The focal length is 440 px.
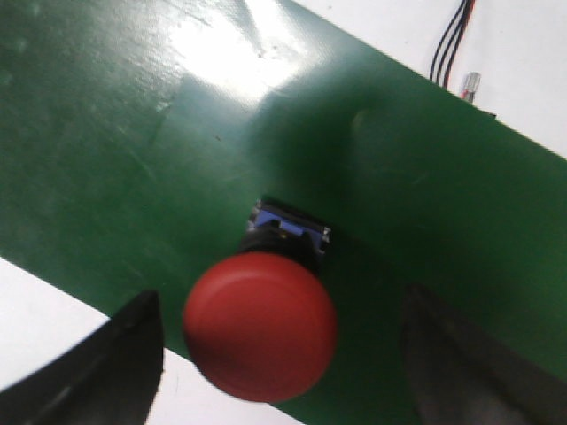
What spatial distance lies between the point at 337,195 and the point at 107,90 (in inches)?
3.92

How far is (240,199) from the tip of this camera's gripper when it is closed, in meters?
0.071

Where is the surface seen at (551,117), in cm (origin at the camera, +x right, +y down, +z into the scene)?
(14.1, -4.4, 23.0)

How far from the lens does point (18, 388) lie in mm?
72

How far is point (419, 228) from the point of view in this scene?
17.4cm

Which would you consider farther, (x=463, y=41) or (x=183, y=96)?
(x=463, y=41)

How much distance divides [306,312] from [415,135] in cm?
9.4

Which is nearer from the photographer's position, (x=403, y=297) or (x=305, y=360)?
(x=305, y=360)

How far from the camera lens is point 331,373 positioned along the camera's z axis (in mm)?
187

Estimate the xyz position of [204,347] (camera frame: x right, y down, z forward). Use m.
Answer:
(-0.019, 0.035, 0.107)

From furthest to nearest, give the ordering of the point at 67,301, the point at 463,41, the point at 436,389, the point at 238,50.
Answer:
the point at 67,301
the point at 463,41
the point at 238,50
the point at 436,389

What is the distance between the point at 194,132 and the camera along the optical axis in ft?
0.569

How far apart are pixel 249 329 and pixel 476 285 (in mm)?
112

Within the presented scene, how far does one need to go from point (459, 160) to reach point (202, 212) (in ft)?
0.338

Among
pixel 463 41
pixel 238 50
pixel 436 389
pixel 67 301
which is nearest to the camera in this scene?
pixel 436 389

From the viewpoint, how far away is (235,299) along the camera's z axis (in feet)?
0.342

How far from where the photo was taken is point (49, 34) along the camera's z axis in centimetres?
17.2

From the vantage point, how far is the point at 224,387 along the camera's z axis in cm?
10.8

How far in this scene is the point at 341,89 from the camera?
0.166 m

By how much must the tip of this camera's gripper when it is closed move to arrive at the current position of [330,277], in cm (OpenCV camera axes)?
(1.7, -0.1, 6.3)

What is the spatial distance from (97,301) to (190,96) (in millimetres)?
95

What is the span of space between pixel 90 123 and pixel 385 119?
117 millimetres

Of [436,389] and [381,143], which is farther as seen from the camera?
[381,143]

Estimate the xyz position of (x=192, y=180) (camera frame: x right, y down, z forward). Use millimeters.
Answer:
(-36, -9, 176)

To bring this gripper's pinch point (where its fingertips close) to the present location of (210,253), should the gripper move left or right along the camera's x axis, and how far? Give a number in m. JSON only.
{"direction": "left", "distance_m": 0.032}

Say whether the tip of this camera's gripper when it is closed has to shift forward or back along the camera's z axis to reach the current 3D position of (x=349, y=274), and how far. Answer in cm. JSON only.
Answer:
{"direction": "forward", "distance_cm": 6.2}

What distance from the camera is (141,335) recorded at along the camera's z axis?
0.325ft
